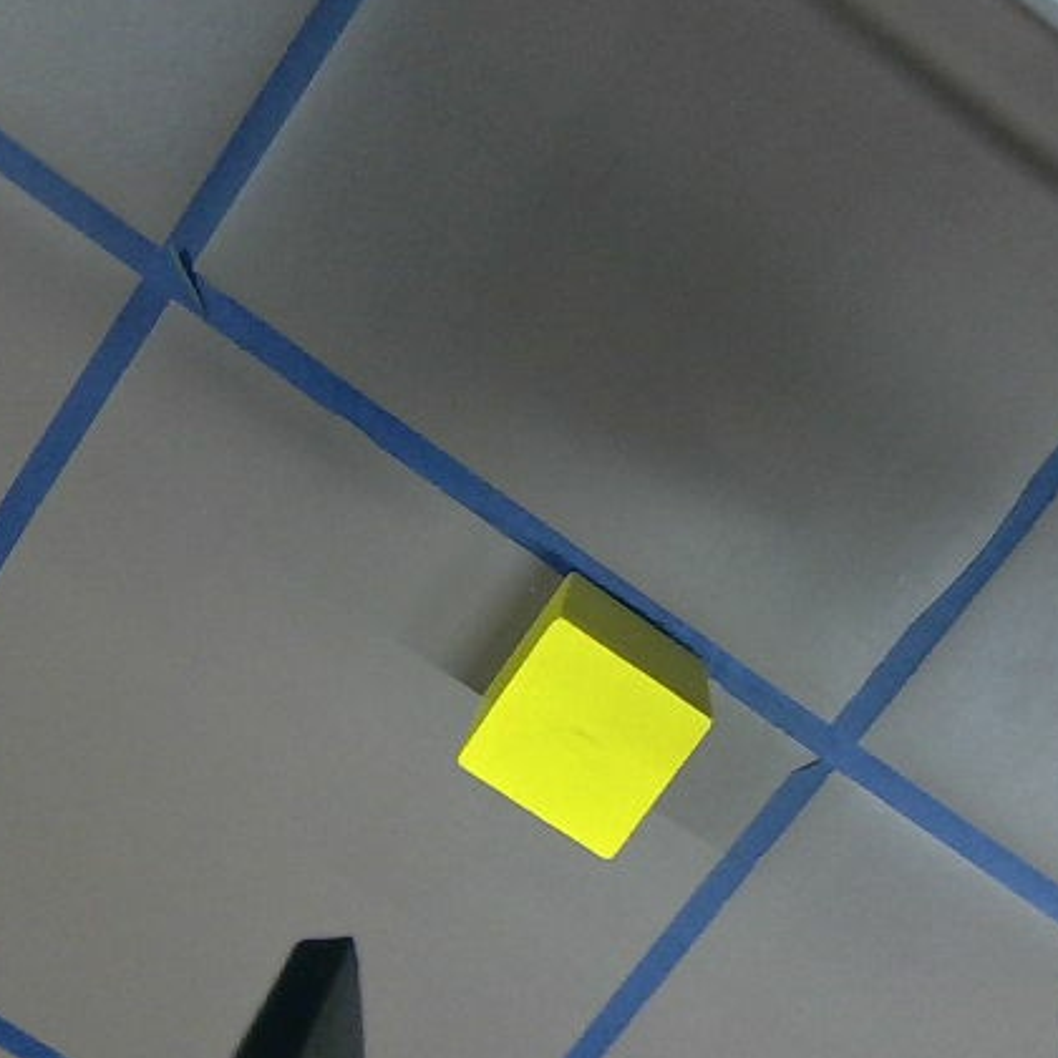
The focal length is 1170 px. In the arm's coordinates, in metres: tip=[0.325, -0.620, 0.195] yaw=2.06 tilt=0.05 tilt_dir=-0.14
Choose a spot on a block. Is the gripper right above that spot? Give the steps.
Block: pixel (595, 711)
Spot straight below the gripper: (683, 633)
Offset right in the picture ≈ -0.023 m
Offset up in the picture ≈ -0.009 m
Picture right, in the arm's axes = (cos(yaw), sin(yaw)) = (cos(2.06), sin(2.06)) = (-0.470, 0.883)
Picture up, in the arm's axes = (-sin(yaw), cos(yaw)) = (-0.883, -0.470)
Move = offset right × picture right + offset up × picture up = -0.023 × (-0.470, 0.883) + (-0.009) × (-0.883, -0.470) = (0.019, -0.016) m
Target = tip + move = (0.325, -0.620) + (0.019, -0.016) = (0.344, -0.636) m
Length of the move = √(0.019² + (-0.016)²) = 0.025 m
Lined up (within 0.02 m)? 0.025 ≥ 0.02, so no
